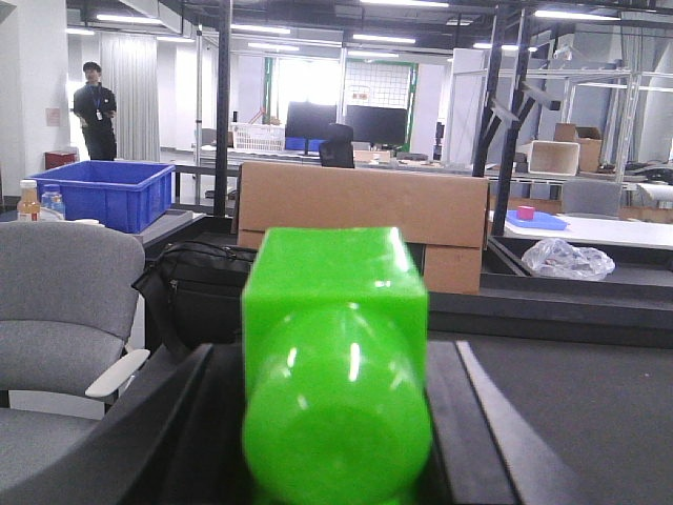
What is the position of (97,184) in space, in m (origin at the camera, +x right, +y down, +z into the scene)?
(-0.645, -0.124, 1.497)

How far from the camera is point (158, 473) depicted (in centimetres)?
7.3

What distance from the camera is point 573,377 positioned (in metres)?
0.827

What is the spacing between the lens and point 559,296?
46.69 inches

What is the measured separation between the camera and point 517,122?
5.248ft

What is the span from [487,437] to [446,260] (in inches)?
35.63

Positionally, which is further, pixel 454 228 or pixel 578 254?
pixel 578 254

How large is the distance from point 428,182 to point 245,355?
0.890 metres

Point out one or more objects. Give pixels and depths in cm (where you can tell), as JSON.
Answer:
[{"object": "blue bin", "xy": [100, 194], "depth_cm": 151.0}, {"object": "glossy green block", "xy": [333, 368], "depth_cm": 7.5}, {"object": "grey office chair", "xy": [59, 317], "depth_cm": 122.1}, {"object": "person", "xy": [95, 110]}]

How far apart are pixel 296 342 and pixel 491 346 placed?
911 mm

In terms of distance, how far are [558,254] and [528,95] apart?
20.44 inches

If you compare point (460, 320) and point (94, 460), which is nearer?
point (94, 460)

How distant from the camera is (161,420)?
8.2 centimetres

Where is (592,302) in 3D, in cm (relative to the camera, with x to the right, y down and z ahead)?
(59.5, 16.5, 115.9)

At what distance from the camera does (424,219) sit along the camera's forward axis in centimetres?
94.8

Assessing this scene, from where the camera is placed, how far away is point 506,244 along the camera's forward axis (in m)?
1.870

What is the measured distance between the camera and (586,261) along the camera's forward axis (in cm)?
165.1

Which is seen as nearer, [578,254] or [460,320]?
[460,320]
